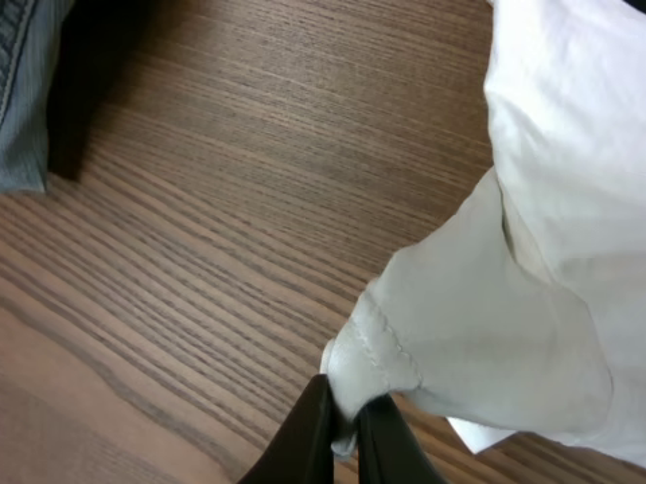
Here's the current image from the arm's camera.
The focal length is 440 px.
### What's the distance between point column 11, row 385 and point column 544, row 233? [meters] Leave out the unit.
0.301

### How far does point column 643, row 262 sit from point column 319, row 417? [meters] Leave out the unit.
0.149

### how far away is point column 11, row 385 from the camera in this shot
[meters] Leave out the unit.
0.266

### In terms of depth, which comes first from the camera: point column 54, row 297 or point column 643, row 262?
point column 643, row 262

